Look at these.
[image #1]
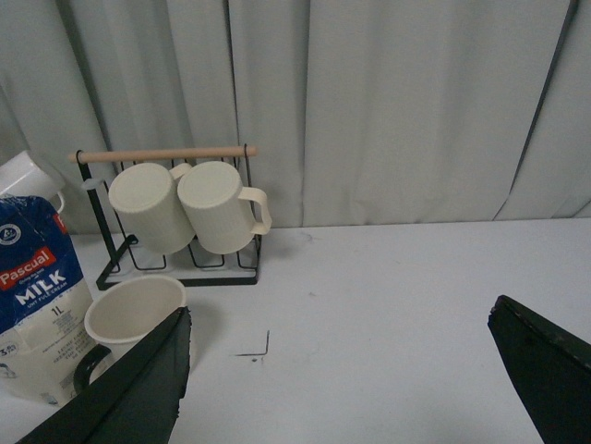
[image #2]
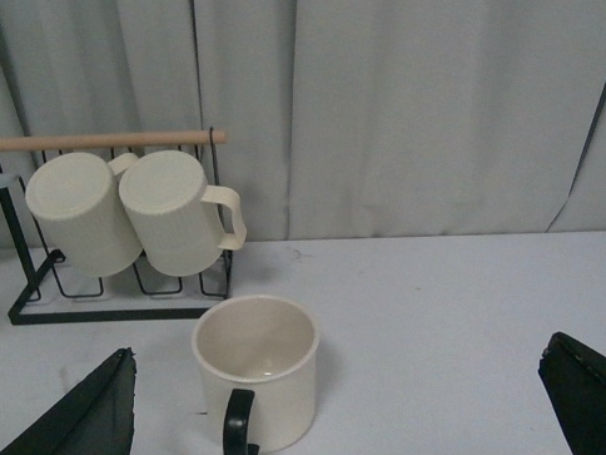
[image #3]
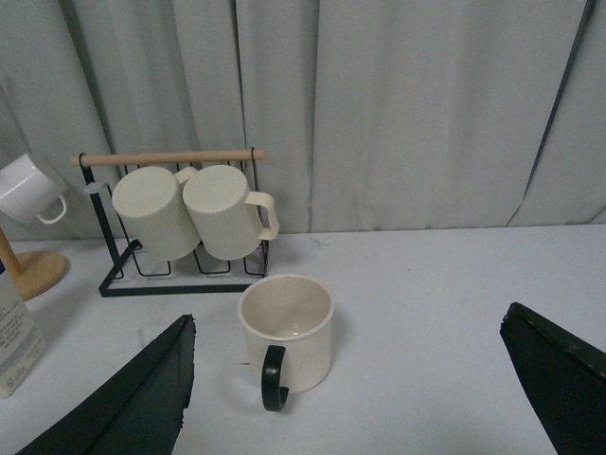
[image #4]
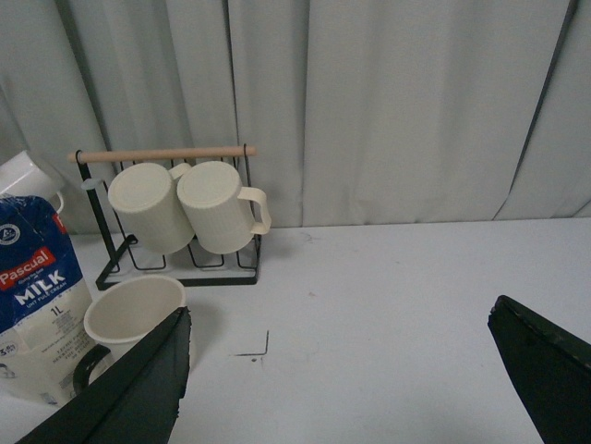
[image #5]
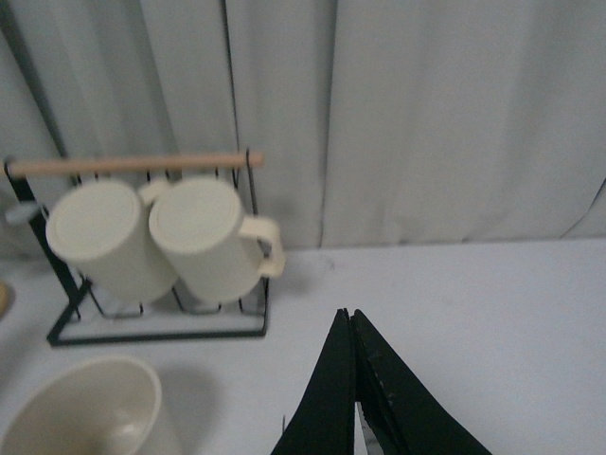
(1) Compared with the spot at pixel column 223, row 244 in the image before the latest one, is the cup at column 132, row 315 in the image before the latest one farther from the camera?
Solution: no
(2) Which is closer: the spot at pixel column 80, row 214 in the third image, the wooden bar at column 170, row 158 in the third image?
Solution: the wooden bar at column 170, row 158 in the third image
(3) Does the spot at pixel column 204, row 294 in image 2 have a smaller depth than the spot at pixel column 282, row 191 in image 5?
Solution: no
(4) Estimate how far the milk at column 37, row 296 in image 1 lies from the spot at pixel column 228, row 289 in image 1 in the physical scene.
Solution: approx. 24.3 cm
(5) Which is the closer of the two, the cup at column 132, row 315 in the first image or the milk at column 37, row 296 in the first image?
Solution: the milk
